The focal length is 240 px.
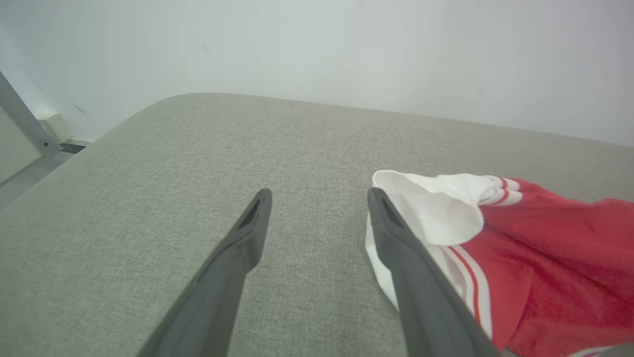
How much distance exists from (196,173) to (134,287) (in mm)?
114

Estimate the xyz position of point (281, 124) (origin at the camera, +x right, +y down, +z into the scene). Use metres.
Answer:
(-0.048, -0.087, 0.317)

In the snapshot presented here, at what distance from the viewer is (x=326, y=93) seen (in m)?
0.541

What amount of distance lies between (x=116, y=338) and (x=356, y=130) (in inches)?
11.61

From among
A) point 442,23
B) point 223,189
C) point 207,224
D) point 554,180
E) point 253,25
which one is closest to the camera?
point 207,224

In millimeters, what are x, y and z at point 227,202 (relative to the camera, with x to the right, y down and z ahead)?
(-80, 11, 211)

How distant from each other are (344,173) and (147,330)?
194 mm

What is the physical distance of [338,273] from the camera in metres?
0.168

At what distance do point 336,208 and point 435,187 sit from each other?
8.9cm

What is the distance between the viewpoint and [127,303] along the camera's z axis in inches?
6.07

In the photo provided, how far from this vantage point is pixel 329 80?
52.1cm

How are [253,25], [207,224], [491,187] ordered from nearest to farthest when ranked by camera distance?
1. [491,187]
2. [207,224]
3. [253,25]

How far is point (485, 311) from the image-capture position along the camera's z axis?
0.136 meters

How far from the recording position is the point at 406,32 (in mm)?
439

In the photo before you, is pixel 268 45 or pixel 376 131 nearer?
pixel 376 131

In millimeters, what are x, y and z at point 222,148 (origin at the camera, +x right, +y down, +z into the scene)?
(-107, -47, 270)

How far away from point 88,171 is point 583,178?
0.543 m

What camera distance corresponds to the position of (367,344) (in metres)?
0.141

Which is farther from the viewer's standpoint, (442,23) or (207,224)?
(442,23)

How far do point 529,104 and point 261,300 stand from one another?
630mm

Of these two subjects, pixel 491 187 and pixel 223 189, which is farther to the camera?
pixel 223 189

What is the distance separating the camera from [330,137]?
11.48 inches

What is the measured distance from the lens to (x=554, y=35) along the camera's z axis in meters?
0.397
